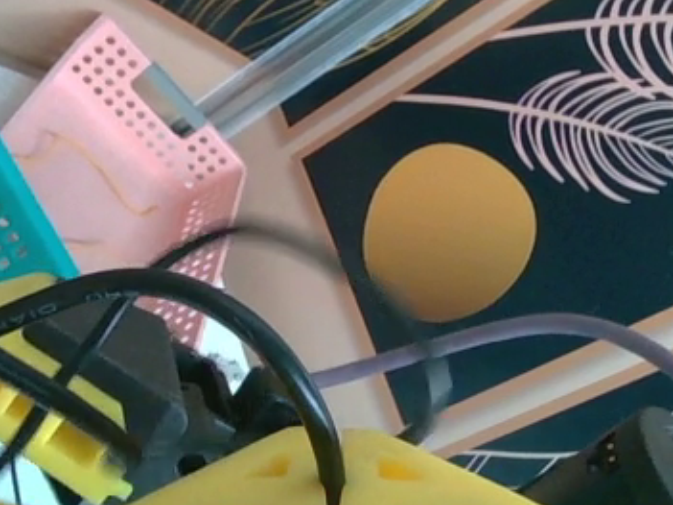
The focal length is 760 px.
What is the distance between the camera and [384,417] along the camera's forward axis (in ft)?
2.490

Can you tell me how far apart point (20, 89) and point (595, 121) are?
525mm

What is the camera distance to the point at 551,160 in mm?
711

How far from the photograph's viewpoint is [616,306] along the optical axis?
2.189ft

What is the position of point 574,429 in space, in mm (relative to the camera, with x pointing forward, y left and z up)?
(673, -206, -152)

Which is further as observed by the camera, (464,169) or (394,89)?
(394,89)

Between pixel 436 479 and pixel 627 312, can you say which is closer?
pixel 436 479

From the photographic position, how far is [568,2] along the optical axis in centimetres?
71.8

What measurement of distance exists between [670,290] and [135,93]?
0.519m

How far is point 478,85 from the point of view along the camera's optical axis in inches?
29.78

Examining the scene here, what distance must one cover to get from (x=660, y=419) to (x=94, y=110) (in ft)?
2.120

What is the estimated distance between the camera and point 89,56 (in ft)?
2.297

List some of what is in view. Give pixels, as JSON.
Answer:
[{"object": "black cable", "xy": [324, 442]}]

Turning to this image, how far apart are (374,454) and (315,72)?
79.3cm

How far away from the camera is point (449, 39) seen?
2.550 ft

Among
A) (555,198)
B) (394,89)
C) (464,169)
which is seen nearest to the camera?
(555,198)

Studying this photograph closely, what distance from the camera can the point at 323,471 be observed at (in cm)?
8.1

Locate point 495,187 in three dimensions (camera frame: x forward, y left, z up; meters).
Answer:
(0.736, -0.154, 0.064)
